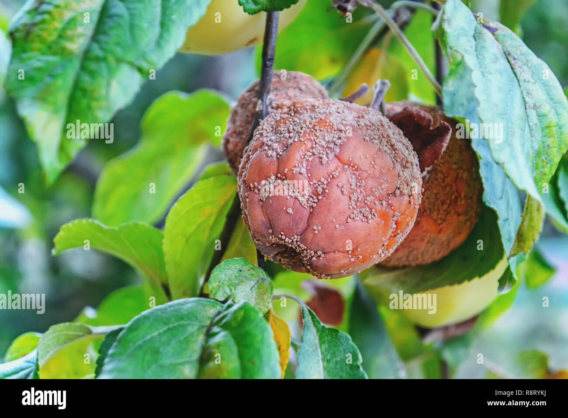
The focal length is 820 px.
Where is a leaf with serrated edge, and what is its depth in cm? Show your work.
Location: (487, 165)
Opposite edges: (451, 64), (514, 270)
Apparent size = √((514 − 451)² + (270 − 64)²) = 215 px
Real size ≈ 7.0 cm
Depth = focal length × real size ÷ apparent size = 820 × 7.0 ÷ 215 = 26.7 cm
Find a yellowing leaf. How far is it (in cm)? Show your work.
Location: (280, 339)
Opposite edges: (271, 308), (283, 377)
Apparent size = √((283 − 271)² + (377 − 308)²) = 70 px
Real size ≈ 2.3 cm
Depth = focal length × real size ÷ apparent size = 820 × 2.3 ÷ 70 = 26.9 cm
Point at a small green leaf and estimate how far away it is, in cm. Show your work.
Location: (195, 344)
Opposite edges: (109, 349), (273, 340)
Apparent size = √((273 − 109)² + (349 − 340)²) = 164 px
Real size ≈ 4.6 cm
Depth = focal length × real size ÷ apparent size = 820 × 4.6 ÷ 164 = 23.0 cm
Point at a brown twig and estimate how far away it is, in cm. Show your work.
Location: (258, 118)
Opposite edges: (206, 296), (276, 11)
Apparent size = √((276 − 206)² + (296 − 11)²) = 293 px
Real size ≈ 9.6 cm
Depth = focal length × real size ÷ apparent size = 820 × 9.6 ÷ 293 = 26.9 cm
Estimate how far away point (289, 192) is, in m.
0.236
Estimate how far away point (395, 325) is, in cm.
38.9
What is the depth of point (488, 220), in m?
0.288
